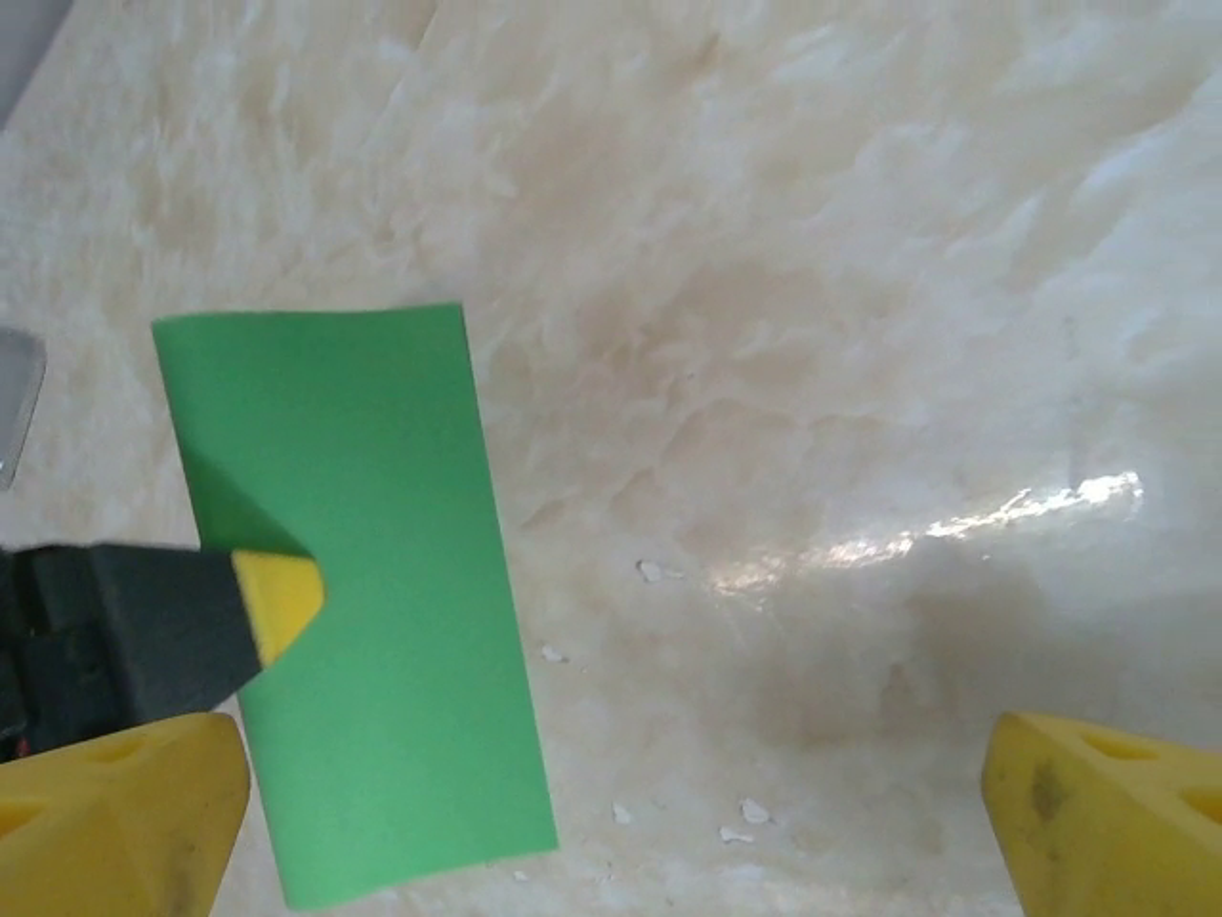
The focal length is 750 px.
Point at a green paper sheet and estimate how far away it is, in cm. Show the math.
Pixel: (329, 430)
Edge pixels: (305, 314), (429, 872)
Size in pixels = √((429 - 305)² + (872 - 314)²) = 572 px
Real size ≈ 19.5 cm
Distance = focal length · real size / size in pixels = 750 · 19.5 / 572 = 25.6 cm
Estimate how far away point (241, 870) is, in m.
0.379
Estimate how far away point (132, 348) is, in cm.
47.0
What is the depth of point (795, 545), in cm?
20.1
